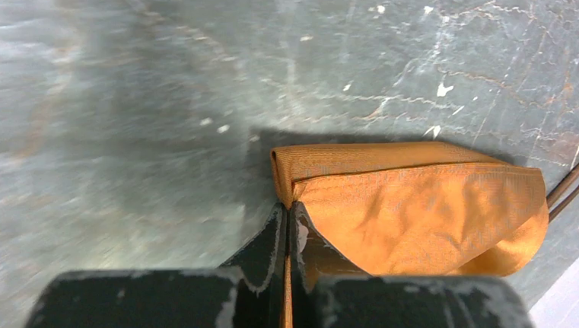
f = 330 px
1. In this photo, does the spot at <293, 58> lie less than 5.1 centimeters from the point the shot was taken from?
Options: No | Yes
No
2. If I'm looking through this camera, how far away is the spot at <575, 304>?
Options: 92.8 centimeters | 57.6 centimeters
57.6 centimeters
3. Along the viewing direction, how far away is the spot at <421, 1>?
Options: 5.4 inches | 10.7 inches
5.4 inches
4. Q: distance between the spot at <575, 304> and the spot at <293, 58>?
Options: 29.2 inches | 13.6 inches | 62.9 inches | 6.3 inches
29.2 inches
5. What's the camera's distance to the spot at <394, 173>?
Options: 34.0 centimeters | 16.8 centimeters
16.8 centimeters
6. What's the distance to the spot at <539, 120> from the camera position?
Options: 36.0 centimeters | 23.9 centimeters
23.9 centimeters
